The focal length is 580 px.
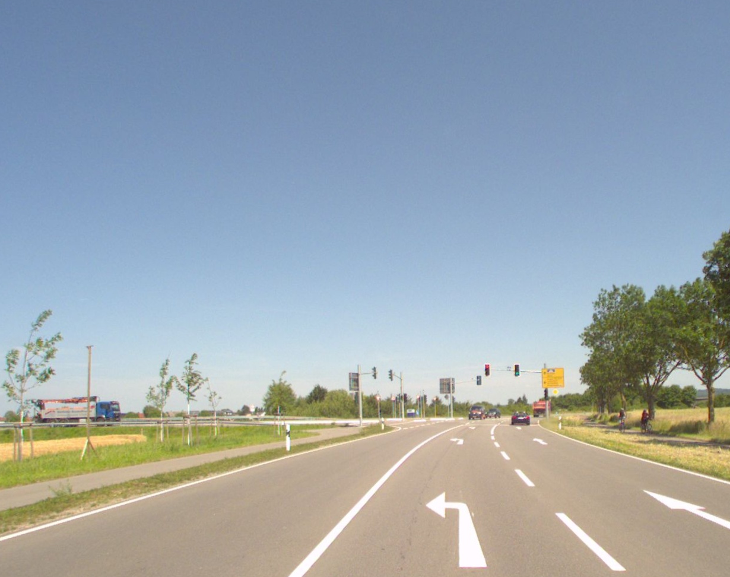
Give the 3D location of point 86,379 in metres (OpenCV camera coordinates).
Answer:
(-10.66, 3.60, 23.48)

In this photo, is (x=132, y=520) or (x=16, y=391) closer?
(x=132, y=520)

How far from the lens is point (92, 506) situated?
9.62 m

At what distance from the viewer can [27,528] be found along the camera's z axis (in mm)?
7959

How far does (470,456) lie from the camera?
57.1ft

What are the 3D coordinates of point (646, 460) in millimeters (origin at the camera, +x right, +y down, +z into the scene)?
(8208, 4824, 15347)

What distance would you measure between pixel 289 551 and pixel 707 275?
75.2 feet

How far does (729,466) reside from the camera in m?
12.4

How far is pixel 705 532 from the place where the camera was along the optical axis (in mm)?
6111

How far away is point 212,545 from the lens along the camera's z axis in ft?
20.8

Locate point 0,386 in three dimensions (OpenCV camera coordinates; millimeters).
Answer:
(-15144, 4264, 25796)

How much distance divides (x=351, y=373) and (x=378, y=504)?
4801 centimetres

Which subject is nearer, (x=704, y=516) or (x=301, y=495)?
(x=704, y=516)

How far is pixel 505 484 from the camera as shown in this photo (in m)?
10.8

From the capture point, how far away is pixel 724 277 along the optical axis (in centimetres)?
2327

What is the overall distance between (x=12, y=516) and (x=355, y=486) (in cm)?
565

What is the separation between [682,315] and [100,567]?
34.7 metres

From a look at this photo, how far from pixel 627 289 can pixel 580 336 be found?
1464cm

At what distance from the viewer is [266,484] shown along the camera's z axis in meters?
11.8

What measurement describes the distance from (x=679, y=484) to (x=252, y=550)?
845cm

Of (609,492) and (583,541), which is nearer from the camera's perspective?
(583,541)

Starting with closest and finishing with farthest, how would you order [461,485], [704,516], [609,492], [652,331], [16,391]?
[704,516]
[609,492]
[461,485]
[16,391]
[652,331]

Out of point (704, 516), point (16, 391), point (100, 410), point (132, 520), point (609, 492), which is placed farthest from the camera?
point (100, 410)
